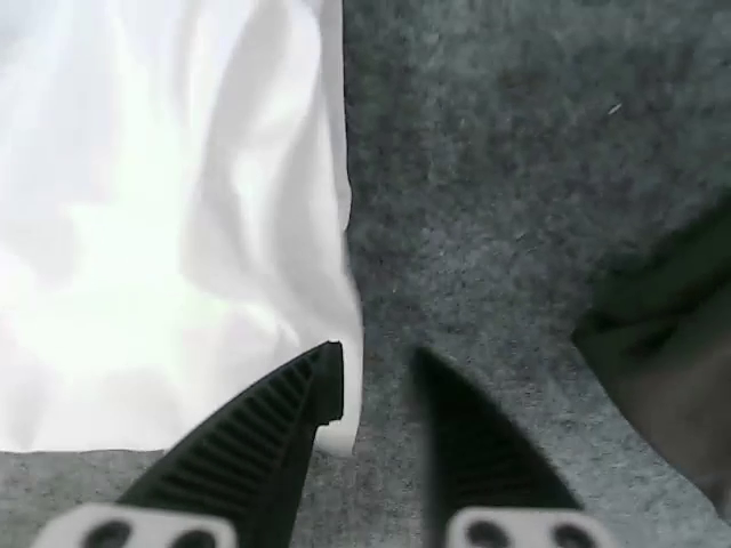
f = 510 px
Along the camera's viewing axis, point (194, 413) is 18 cm out.
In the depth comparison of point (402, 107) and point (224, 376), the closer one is point (402, 107).
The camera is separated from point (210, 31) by 14 cm.
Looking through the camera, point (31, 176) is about 16 cm away.
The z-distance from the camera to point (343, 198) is 15 cm.
